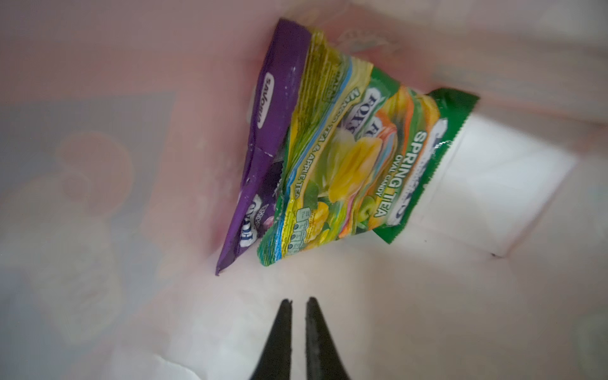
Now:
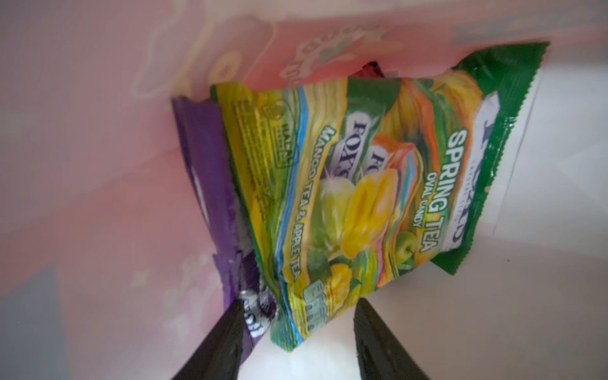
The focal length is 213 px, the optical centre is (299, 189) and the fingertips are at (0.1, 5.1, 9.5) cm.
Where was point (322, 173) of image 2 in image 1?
[339, 122]
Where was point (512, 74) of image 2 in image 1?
[457, 110]
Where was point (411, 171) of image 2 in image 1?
[388, 148]
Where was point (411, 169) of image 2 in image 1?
[389, 147]
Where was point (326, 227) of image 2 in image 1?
[328, 166]
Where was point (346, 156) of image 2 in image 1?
[357, 117]
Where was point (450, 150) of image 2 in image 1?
[414, 143]
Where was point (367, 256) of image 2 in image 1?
[340, 207]
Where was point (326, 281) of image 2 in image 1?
[312, 211]
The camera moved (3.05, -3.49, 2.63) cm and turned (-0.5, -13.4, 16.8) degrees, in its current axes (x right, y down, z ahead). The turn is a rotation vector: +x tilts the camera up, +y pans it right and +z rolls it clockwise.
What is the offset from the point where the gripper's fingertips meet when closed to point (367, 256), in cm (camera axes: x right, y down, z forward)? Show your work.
Same point in image 1: (340, 207)
Lens distortion: small
Without the rotation = (340, 207) rotated by (0.5, 13.4, -16.8) degrees = (398, 185)
Disparity in y = 185 - 256 = -71 px
Pixels from centre = 185 - 189 = -4 px
Depth = (focal length * move down - pixels from centre * move ahead) / disparity = (213 * (-3.49) - (-4) * 2.63) / (-71) = (-743.37 - (-10.52)) / (-71) = -732.85 / (-71) = 10.3 cm
Right of the camera = (x - centre x) * depth / focal length = (367 - 299) * 10.3 / 213 = 3.3 cm
Down from the camera = (y - centre y) * depth / focal length = (256 - 189) * 10.3 / 213 = 3.2 cm
From the fingertips = (right, down, depth) - fingertips = (3.3, 3.2, 10.3) - (0.1, 5.1, 9.5) = (3.2, -1.9, 0.8) cm
Would closing now pinch that exact spot? no
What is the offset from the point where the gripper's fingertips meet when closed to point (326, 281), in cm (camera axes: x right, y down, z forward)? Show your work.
Same point in image 1: (312, 211)
Lens distortion: small
Without the rotation = (312, 211) rotated by (0.5, 13.4, -16.8) degrees = (369, 198)
Disparity in y = 198 - 281 = -83 px
Pixels from centre = 198 - 189 = 9 px
Depth = (focal length * move down - pixels from centre * move ahead) / disparity = (213 * (-3.49) - 9 * 2.63) / (-83) = (-743.37 - 23.67) / (-83) = -767.04 / (-83) = 9.2 cm
Right of the camera ≈ 1.2 cm
Down from the camera ≈ 3.7 cm
From the fingertips = (right, down, depth) - fingertips = (1.2, 3.7, 9.2) - (0.1, 5.1, 9.5) = (1.1, -1.4, -0.3) cm
Would closing now pinch that exact spot? maybe
